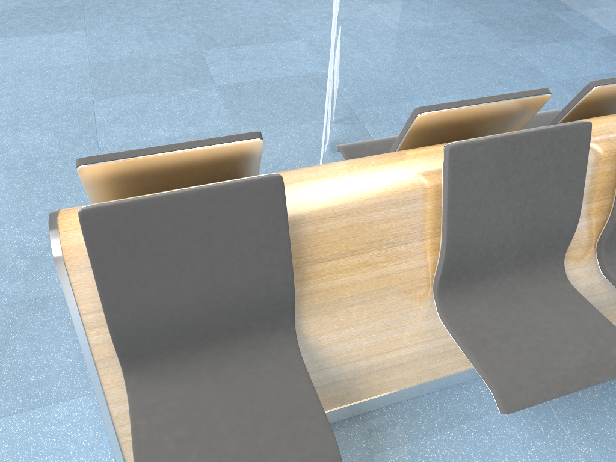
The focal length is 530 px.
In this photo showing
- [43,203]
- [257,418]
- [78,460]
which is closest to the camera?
[257,418]

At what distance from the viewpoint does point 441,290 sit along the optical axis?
169 centimetres

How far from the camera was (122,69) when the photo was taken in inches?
137

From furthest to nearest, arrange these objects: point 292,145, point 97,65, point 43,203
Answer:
point 97,65
point 292,145
point 43,203

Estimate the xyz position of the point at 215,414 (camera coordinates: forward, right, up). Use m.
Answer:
(1.41, -0.25, -0.48)

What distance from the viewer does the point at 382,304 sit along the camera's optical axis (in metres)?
1.69

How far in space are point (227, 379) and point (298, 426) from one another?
24 cm

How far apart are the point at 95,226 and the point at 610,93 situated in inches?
67.3

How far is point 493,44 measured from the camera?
13.1 feet

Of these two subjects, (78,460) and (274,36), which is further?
(274,36)

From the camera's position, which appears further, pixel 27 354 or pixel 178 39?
pixel 178 39

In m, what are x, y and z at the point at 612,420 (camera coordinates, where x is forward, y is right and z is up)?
(1.87, 1.07, -0.67)

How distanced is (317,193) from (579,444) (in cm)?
126

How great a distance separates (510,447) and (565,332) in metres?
0.45

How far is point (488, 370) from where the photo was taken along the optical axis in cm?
153

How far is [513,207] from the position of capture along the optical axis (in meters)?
1.61

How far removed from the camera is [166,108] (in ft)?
10.4

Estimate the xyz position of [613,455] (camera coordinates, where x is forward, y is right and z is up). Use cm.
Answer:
(178, 102, -75)

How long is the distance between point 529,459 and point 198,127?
2300mm

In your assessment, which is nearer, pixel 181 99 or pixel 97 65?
pixel 181 99

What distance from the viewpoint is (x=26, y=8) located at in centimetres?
407

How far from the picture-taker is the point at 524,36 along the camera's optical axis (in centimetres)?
412

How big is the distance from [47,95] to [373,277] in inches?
101
